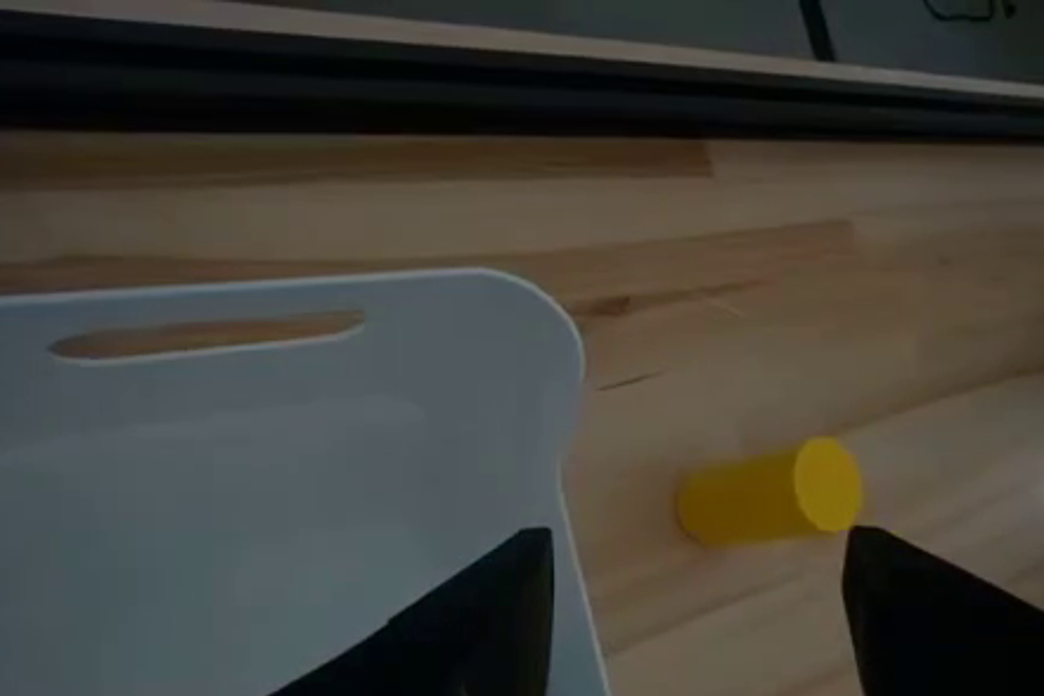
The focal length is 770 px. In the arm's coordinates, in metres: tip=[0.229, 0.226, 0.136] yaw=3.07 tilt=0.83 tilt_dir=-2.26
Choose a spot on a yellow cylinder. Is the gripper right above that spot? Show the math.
Yellow cylinder: pixel (768, 493)
Spot straight below the gripper: (420, 617)
Error right in the picture ≈ 0.091 m
Error up in the picture ≈ 0.039 m
Picture right, in the arm's axes = (cos(yaw), sin(yaw)) = (cos(3.07), sin(3.07)) = (-0.997, 0.072)
Picture up, in the arm's axes = (-sin(yaw), cos(yaw)) = (-0.072, -0.997)
Move = error right * picture right + error up * picture up = 0.091 * (-0.997, 0.072) + 0.039 * (-0.072, -0.997) = (-0.094, -0.032) m
Goal = tip + move = (0.229, 0.226) + (-0.094, -0.032) = (0.135, 0.194) m
Distance to move = sqrt((-0.094)^2 + (-0.032)^2) = 0.099 m
Lined up (within 0.02 m)? 0.099 >= 0.02, so no
